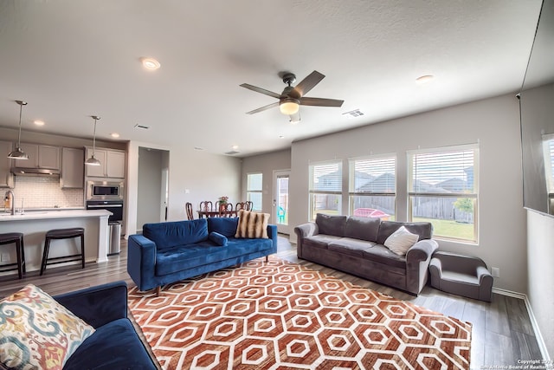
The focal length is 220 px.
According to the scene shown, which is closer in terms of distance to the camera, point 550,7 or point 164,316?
point 550,7

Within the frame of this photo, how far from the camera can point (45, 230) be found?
3.52 m

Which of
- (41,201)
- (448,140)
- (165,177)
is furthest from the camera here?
(165,177)

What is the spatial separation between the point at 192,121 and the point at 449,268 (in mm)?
4992

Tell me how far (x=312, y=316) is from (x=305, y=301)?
309mm

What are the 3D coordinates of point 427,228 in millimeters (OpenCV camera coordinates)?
(2353, 678, 3414)

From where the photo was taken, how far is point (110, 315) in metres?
1.53

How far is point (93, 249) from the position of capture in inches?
157

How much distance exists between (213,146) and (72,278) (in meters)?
4.31

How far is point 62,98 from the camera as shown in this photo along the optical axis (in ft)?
10.5

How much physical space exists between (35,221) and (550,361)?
617 centimetres

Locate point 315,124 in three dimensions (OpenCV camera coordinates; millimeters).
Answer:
(778, -1224, 4402)

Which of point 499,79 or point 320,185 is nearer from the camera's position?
point 499,79

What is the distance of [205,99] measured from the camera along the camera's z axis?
3.20 m

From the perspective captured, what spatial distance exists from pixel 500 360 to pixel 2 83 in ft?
19.8

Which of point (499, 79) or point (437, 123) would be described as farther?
point (437, 123)

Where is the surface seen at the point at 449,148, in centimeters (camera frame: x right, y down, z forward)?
(273, -57, 344)

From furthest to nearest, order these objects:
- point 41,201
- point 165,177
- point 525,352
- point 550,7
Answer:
point 165,177 > point 41,201 > point 525,352 > point 550,7

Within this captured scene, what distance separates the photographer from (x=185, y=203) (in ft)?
23.0

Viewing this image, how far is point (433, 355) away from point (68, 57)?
14.4 ft

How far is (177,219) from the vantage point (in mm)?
6789

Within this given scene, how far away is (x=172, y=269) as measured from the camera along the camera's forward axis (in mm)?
2852

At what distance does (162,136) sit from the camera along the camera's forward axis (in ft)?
17.9
